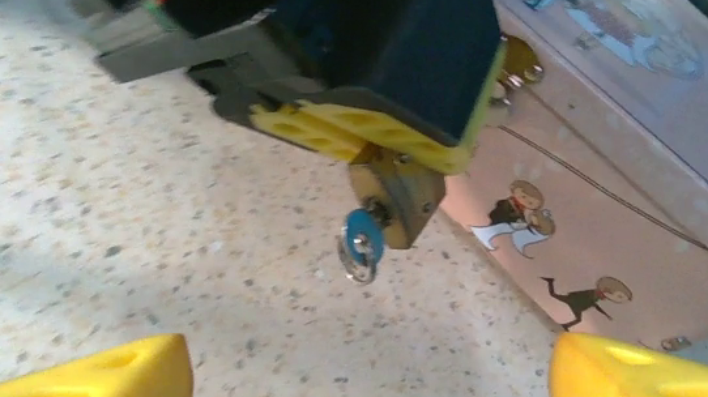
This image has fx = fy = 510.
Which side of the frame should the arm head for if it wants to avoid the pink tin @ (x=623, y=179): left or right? Left
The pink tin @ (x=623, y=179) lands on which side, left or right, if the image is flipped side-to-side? Left
